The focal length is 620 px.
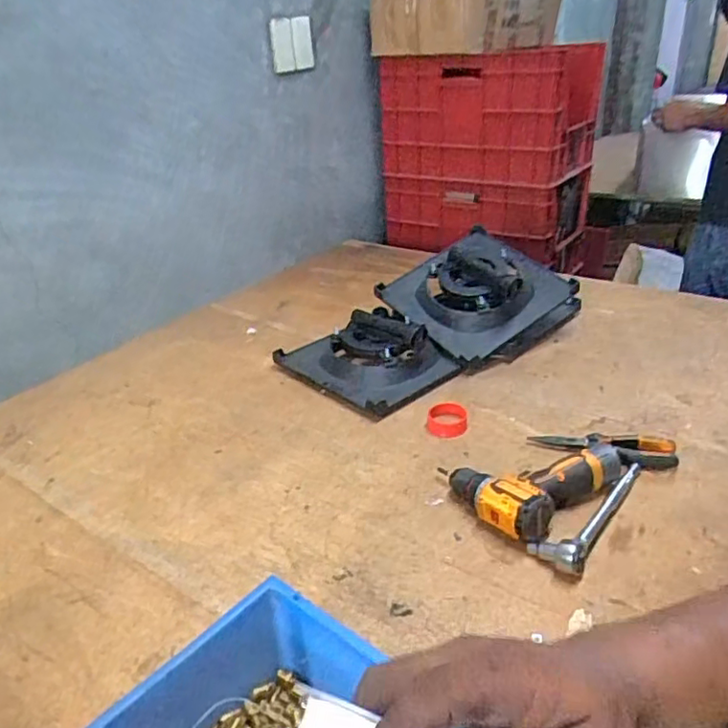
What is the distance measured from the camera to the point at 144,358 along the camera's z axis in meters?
1.285

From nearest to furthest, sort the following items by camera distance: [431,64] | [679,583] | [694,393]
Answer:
[679,583]
[694,393]
[431,64]

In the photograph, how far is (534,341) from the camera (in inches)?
48.76

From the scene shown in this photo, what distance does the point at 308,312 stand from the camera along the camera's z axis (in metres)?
1.477

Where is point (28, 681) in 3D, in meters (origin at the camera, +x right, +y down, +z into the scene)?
(-0.351, 0.332, 0.644)

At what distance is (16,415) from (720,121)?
225.3 cm

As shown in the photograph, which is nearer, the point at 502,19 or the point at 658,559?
the point at 658,559

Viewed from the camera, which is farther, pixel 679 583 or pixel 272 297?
pixel 272 297

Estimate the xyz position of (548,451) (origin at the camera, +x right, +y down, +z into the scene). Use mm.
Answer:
(278, 132, 928)

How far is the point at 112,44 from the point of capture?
1.132 metres

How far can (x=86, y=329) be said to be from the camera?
4.112 ft

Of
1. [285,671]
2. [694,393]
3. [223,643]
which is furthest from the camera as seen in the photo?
[694,393]

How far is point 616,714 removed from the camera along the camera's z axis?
9.86 inches

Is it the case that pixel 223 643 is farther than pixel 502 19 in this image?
No

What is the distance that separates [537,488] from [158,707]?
0.498 meters

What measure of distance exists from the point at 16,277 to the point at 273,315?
1.759 feet

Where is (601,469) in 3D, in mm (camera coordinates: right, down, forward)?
(318, 142, 825)

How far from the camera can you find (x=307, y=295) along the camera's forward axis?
153.8 centimetres

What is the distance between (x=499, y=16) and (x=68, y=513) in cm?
153.4

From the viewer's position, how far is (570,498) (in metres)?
0.823

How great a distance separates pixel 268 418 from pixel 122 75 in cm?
71.8

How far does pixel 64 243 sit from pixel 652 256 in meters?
2.146

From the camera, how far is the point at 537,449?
0.941m
